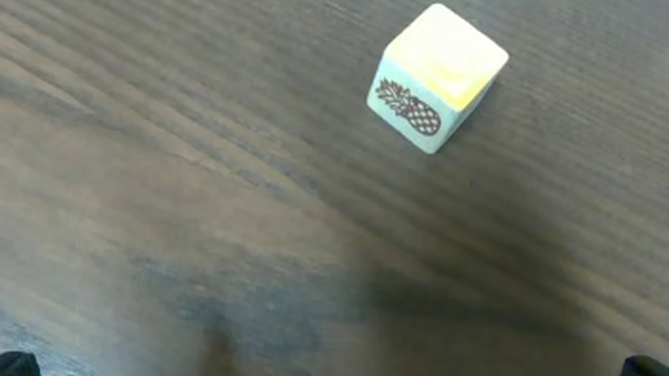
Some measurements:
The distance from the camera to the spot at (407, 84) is 19 cm.
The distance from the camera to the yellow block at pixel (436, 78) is 18 cm.
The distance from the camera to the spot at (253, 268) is 18 cm.
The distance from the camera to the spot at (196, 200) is 19 cm.
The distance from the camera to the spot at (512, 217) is 20 cm.
